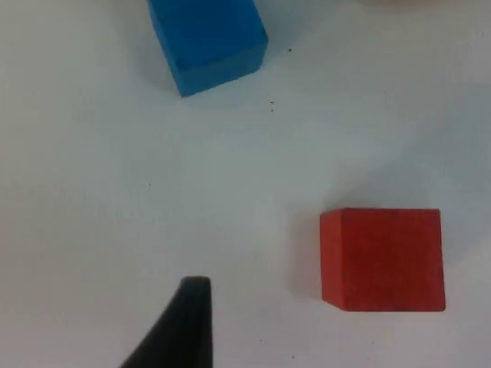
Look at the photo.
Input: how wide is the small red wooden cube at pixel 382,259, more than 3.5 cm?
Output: yes
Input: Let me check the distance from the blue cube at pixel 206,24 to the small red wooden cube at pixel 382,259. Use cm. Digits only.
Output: 14.4
